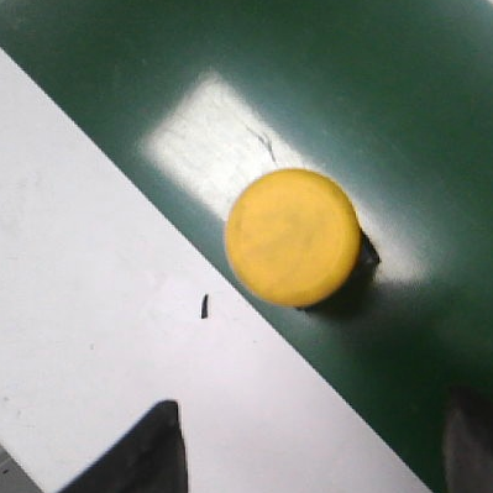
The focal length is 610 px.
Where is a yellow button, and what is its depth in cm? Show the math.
Pixel: (292, 231)
Edge pixels: (245, 286), (342, 189)
Size in the image = √((342 − 245)² + (286 − 189)²) = 137 px
Real size ≈ 2.7 cm
Depth = focal length × real size / size in the image = 610 × 2.7 / 137 = 12.0 cm
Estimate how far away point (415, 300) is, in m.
0.235
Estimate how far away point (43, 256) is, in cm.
33.3
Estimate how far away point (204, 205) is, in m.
0.249
